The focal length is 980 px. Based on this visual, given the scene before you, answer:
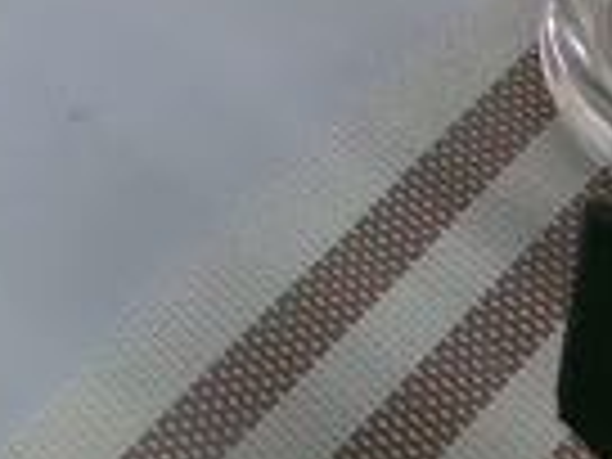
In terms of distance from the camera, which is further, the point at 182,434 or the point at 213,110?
the point at 213,110

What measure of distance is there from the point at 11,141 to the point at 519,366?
0.308ft

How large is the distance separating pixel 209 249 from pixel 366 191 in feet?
0.095

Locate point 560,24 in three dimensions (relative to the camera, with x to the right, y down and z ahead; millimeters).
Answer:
(43, -36, 184)

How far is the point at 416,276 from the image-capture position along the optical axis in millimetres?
170

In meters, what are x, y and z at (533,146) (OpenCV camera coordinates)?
(0.038, -0.014, 0.179)

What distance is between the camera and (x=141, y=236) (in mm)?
167

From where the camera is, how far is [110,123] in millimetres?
174

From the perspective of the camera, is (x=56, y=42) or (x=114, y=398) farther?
(x=56, y=42)

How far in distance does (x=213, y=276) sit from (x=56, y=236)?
0.028 meters

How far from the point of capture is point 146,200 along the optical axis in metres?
0.170

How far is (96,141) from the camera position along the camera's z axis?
17.3 centimetres

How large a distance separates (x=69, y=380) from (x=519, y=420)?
0.071 m

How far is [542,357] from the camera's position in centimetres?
16.7

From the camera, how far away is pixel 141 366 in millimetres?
159

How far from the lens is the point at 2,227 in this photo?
0.543ft

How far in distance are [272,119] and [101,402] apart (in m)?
0.059

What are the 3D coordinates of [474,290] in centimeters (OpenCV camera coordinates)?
(2.6, 1.0, 17.0)

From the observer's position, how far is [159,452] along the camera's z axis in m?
0.155
